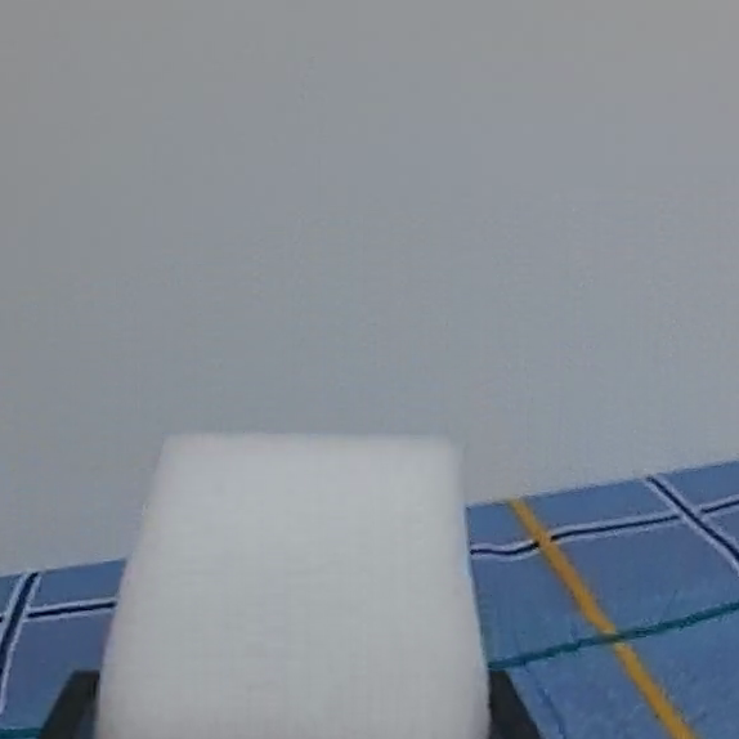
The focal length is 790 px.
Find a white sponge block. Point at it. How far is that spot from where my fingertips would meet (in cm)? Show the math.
Where the fingertips would meet: pixel (293, 704), depth: about 12.9 cm
White sponge block: pixel (294, 692), depth: about 11.0 cm
Forward = object depth - fingertip depth = 11.0 - 12.9 = -1.9 cm
Right of the fingertips: about 0.0 cm
Down from the fingertips: about -0.7 cm
Distance = sqrt(forward^2 + right^2 + down^2) = sqrt((-1.9)^2 + 0.0^2 + (-0.7)^2) = 2.0 cm
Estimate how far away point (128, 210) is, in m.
0.320
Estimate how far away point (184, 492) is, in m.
0.137
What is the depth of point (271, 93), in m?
0.304
